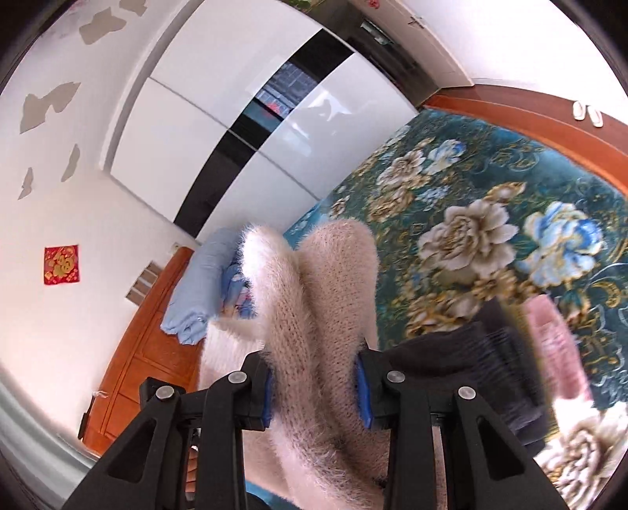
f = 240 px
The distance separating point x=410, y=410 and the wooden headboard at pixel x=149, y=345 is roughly 1.61 metres.
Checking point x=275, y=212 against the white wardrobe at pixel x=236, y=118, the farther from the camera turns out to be point x=275, y=212.
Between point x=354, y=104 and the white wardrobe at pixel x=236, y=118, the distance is 0.85 metres.
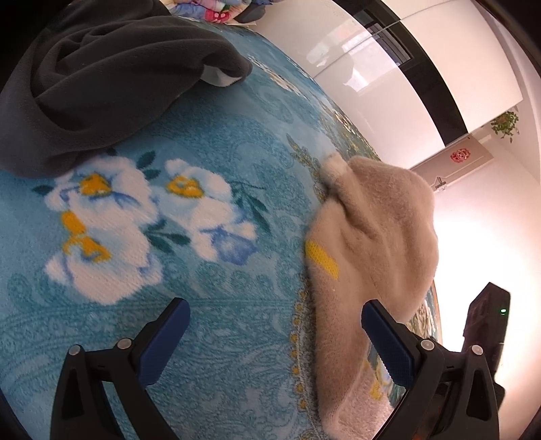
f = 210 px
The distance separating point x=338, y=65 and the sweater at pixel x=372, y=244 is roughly 1.40 metres.
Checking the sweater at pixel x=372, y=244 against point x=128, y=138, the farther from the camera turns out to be the sweater at pixel x=372, y=244.
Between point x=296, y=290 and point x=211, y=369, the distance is 0.10 metres.
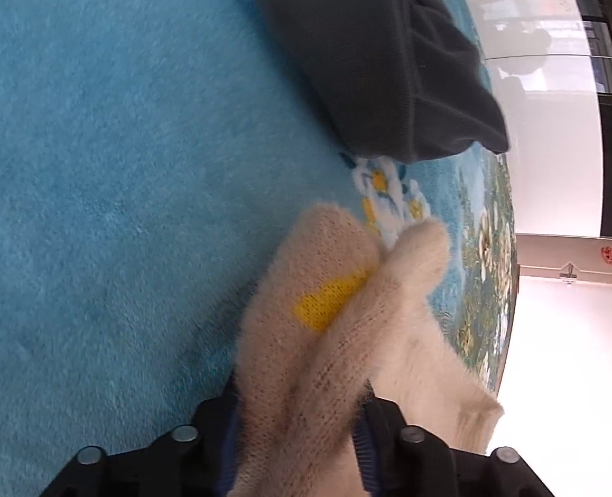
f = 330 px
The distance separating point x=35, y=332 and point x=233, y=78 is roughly 0.16 metres.
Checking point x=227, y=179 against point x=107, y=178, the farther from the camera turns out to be point x=227, y=179.
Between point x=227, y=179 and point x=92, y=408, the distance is 0.13 metres.
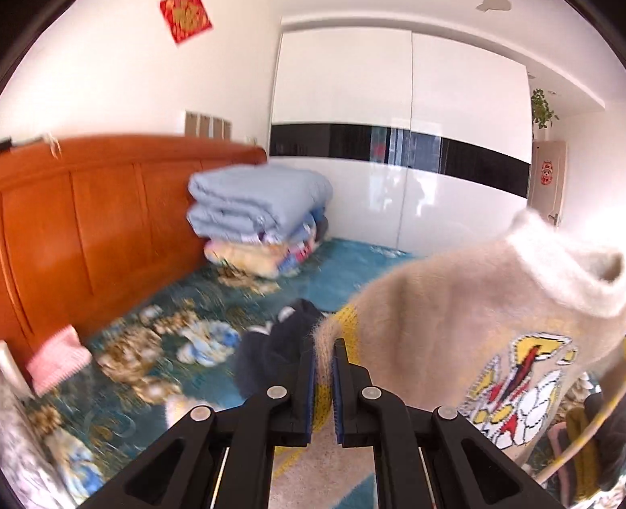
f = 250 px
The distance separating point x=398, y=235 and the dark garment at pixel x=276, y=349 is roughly 1.50 metres.
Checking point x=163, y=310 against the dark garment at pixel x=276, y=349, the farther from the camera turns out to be point x=163, y=310.
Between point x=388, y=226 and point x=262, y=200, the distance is 1.18 metres.
